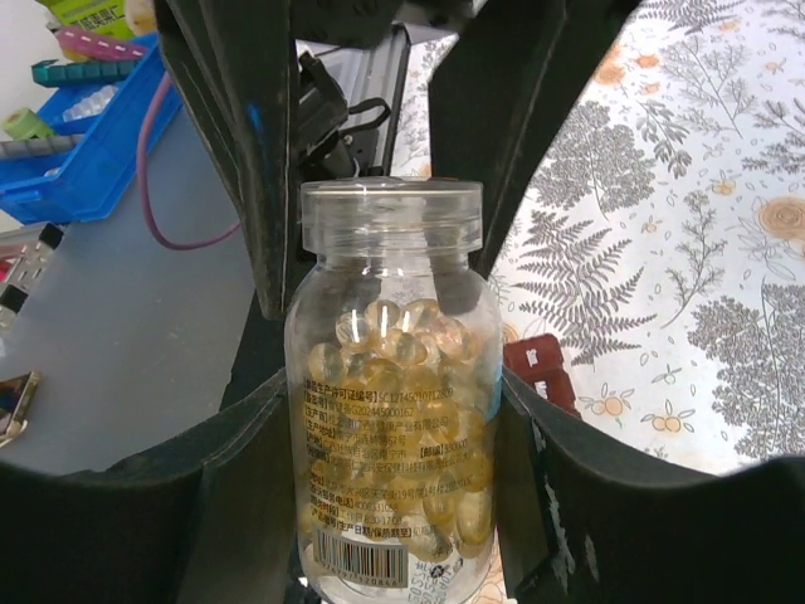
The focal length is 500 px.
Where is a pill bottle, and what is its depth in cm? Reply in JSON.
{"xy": [395, 349], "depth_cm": 9.6}
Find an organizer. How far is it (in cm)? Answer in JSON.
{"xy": [84, 183], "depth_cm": 66.1}
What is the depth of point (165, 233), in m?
0.628
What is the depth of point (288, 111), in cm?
9.6
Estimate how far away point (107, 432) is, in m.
0.478
